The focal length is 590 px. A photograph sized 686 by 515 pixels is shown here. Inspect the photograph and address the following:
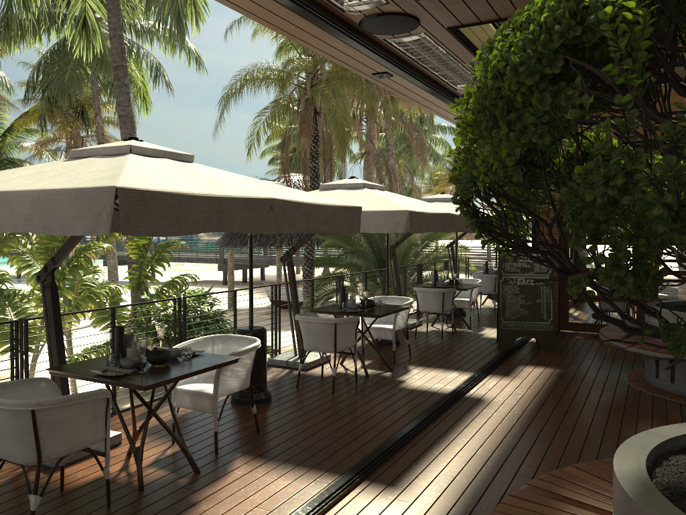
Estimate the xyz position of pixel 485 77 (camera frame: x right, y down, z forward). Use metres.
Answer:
(0.38, -0.45, 1.60)

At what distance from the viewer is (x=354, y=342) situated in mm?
6523

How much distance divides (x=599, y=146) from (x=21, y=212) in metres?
2.66

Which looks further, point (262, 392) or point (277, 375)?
point (277, 375)

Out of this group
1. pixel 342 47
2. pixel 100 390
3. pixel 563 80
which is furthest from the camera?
pixel 342 47

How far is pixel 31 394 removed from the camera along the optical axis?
368 cm

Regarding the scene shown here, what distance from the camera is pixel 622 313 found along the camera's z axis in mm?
2149

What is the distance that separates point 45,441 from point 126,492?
81cm

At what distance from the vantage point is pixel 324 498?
144 inches

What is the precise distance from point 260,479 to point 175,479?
0.57m

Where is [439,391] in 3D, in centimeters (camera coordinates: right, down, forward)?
(100, 152, 620)

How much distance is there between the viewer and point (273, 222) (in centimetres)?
358

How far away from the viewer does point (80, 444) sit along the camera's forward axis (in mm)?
3418

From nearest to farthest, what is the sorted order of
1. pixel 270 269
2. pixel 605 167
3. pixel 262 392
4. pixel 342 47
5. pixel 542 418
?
pixel 605 167, pixel 342 47, pixel 542 418, pixel 262 392, pixel 270 269

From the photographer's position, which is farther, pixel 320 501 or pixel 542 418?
pixel 542 418

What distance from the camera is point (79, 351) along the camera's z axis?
18.2m

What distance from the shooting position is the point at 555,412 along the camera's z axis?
5.50 metres

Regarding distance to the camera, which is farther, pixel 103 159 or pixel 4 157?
pixel 4 157

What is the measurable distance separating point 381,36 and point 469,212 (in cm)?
253

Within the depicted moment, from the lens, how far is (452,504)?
3652 millimetres

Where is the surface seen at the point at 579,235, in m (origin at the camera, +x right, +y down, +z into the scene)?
(0.51, -0.02, 1.30)

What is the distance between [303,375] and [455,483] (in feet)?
10.5

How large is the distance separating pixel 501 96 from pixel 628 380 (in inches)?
240
